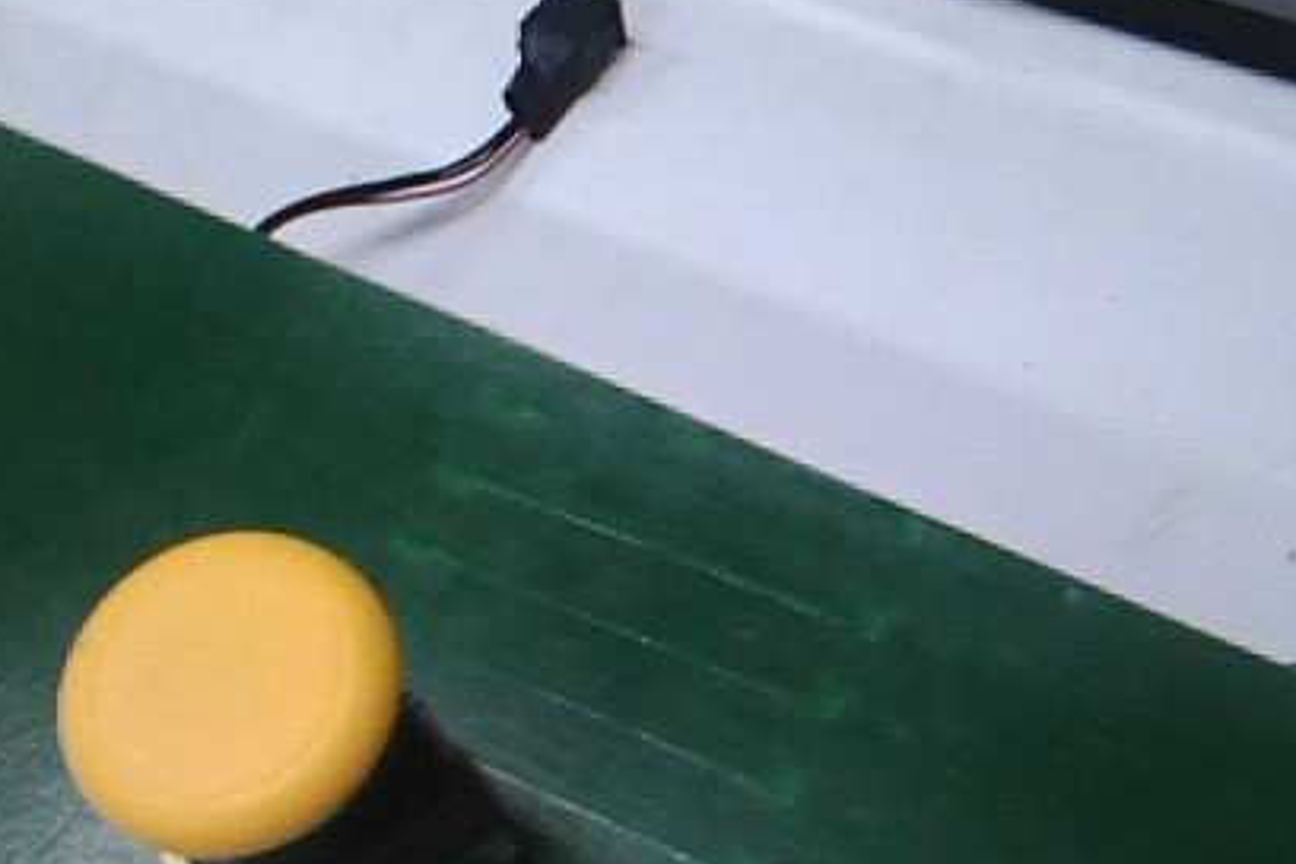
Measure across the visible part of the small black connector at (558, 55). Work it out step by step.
True size ≈ 2.2 cm
Endpoints: (521, 27), (592, 81)
Size in the image = √((592 − 521)² + (81 − 27)²) = 89 px
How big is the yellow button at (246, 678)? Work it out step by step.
True size ≈ 3.8 cm
Endpoints: (109, 816), (354, 571)
Size in the image = √((354 − 109)² + (816 − 571)²) = 346 px
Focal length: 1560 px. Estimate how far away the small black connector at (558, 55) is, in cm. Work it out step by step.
Distance = focal length × true size ÷ size in the image = 1560 × 2.2 ÷ 89 = 38.6 cm
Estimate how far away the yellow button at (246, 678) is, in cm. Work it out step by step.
Distance = focal length × true size ÷ size in the image = 1560 × 3.8 ÷ 346 = 17.1 cm
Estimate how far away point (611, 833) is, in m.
0.233
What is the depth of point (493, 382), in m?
0.271
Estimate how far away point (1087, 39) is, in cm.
37.7
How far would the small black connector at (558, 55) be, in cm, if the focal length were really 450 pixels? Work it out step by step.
Distance = focal length × true size ÷ size in the image = 450 × 2.2 ÷ 89 = 11.1 cm
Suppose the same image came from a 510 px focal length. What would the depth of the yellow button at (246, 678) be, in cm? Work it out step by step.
Distance = focal length × true size ÷ size in the image = 510 × 3.8 ÷ 346 = 5.6 cm
